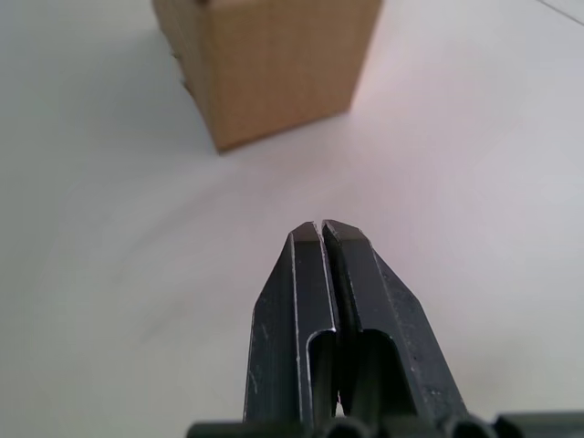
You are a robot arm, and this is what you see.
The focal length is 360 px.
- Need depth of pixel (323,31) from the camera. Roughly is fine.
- 0.13 metres.
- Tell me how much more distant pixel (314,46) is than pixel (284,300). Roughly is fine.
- 0.07 metres.
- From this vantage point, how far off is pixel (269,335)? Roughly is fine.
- 0.06 metres.
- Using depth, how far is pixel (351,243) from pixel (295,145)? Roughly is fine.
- 0.10 metres.
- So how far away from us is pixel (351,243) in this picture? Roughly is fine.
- 0.08 metres.
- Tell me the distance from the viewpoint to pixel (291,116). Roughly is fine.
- 0.16 metres.
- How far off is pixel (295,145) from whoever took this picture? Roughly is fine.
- 0.17 metres.
